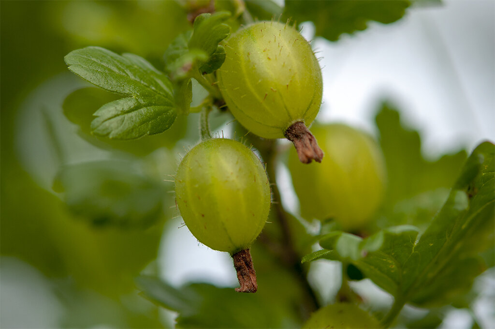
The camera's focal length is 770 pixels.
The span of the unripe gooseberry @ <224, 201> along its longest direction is 2.4 centimetres.
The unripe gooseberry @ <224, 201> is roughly 1.4 centimetres across.
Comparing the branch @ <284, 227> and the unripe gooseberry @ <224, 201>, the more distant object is the branch.
